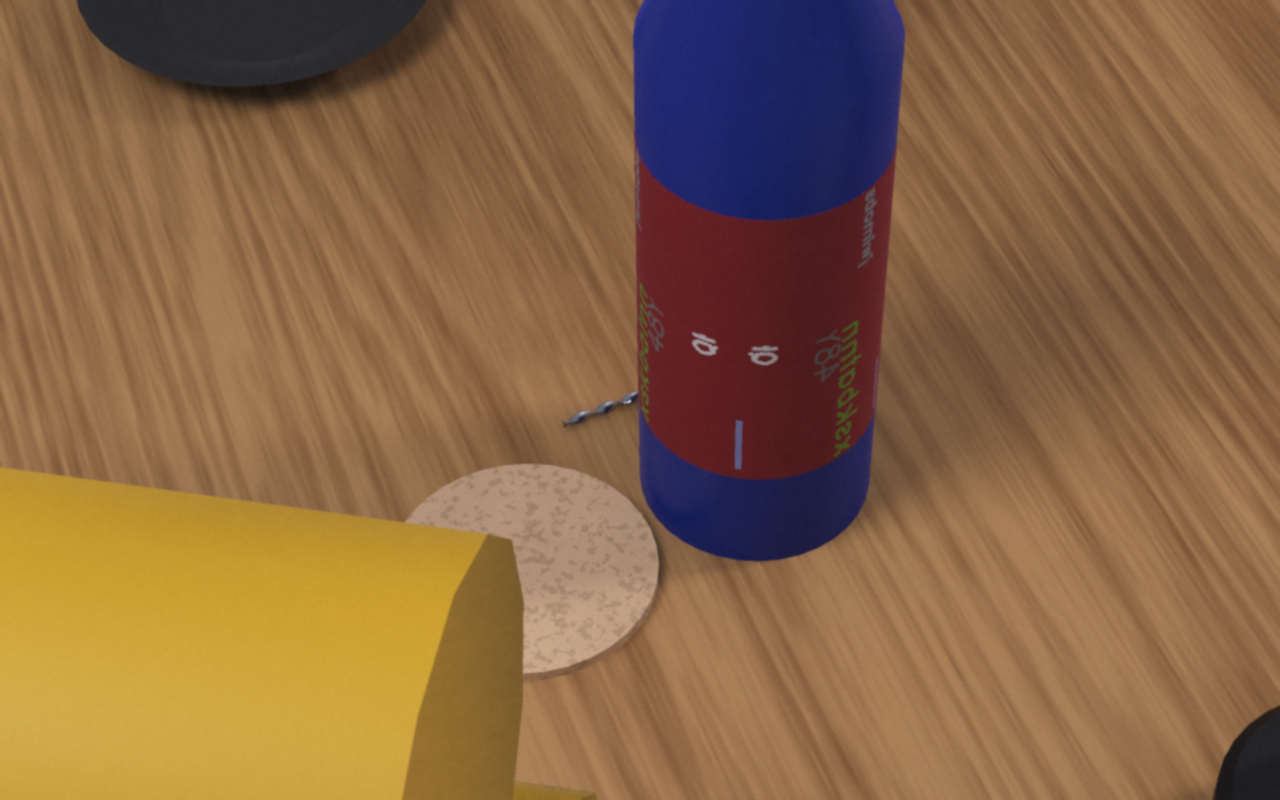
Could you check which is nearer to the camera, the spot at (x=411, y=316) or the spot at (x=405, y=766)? The spot at (x=405, y=766)
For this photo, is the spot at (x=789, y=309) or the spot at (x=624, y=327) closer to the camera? The spot at (x=789, y=309)
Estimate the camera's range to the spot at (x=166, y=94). 101.9 cm
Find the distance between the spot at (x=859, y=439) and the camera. 84.3 cm
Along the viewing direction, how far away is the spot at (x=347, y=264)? 95.5 cm
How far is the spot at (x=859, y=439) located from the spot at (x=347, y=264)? 21.5 cm
